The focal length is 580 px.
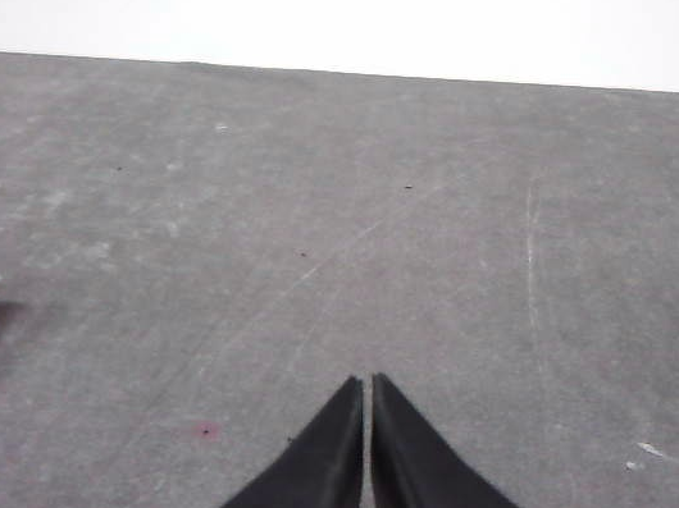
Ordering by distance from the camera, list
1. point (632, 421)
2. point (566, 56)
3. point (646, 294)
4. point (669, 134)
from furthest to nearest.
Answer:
point (566, 56), point (669, 134), point (646, 294), point (632, 421)

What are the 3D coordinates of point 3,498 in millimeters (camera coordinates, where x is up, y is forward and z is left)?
(-93, 225, 127)

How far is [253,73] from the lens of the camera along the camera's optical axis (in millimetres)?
683

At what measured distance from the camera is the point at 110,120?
54.4cm

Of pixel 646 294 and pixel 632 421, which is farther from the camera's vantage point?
pixel 646 294

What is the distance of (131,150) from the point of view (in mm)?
490

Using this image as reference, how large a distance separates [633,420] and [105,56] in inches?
27.09

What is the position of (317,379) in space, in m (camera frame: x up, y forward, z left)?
(-0.060, 0.279, 0.011)

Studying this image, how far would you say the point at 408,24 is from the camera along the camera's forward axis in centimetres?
66.8

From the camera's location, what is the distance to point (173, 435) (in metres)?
0.250

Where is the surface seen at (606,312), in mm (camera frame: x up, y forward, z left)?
(-34, 326, -153)

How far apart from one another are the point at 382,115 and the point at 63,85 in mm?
335

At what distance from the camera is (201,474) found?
23.5 cm

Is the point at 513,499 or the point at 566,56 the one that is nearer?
the point at 513,499

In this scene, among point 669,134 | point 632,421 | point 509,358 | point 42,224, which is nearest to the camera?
point 632,421

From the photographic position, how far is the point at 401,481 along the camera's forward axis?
0.267 feet

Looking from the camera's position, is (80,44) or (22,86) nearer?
(22,86)

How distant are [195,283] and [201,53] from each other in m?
0.452

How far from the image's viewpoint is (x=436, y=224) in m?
0.404

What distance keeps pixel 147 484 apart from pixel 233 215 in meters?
0.212

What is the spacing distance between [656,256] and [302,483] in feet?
1.206

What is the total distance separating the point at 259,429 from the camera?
0.254 m

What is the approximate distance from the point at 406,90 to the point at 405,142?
153mm
